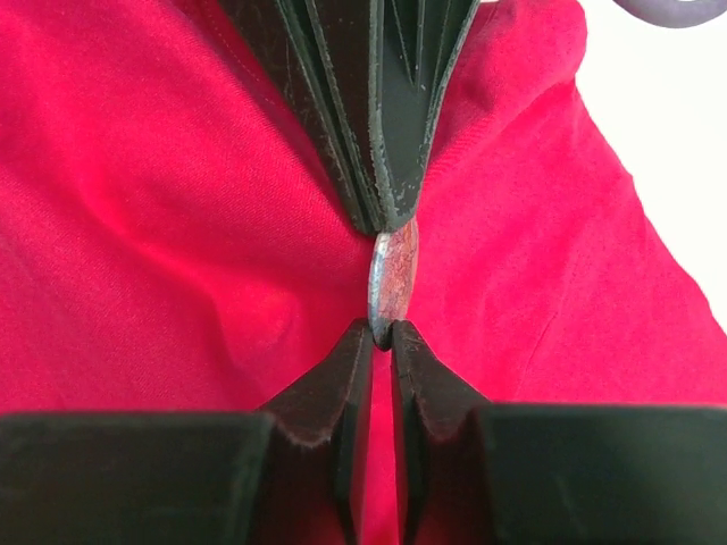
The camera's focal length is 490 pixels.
- cloth in frame: 1
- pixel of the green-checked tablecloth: No green-checked tablecloth in view
